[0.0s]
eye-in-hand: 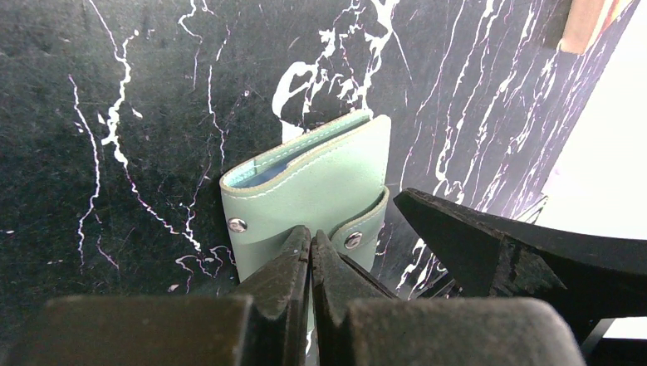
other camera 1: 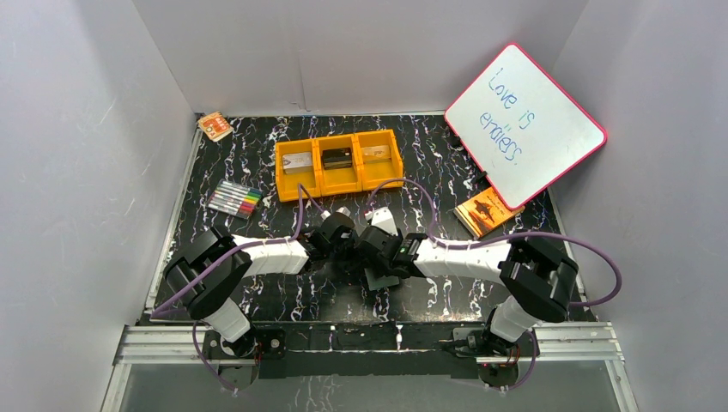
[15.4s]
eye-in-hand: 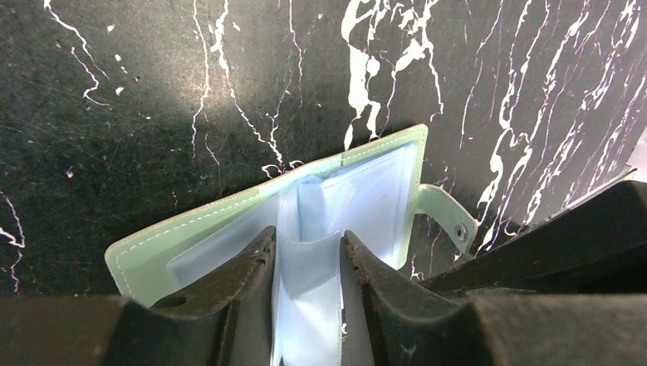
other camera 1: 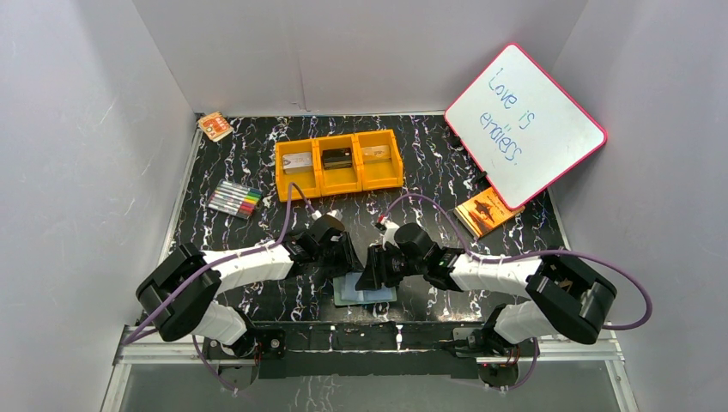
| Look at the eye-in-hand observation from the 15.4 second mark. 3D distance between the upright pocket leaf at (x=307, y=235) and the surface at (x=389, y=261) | 8 cm |
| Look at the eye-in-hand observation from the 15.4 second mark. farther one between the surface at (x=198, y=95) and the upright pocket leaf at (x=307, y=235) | the upright pocket leaf at (x=307, y=235) |
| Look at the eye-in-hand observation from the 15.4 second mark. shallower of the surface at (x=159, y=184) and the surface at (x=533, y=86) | the surface at (x=159, y=184) |
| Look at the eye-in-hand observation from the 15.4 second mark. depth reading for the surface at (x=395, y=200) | 20 cm |
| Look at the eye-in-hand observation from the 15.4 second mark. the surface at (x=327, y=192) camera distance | 16 cm |
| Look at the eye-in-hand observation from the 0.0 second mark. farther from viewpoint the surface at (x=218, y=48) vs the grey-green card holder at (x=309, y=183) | the grey-green card holder at (x=309, y=183) |
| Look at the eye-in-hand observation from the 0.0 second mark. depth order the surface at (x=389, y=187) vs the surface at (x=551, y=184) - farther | the surface at (x=551, y=184) |
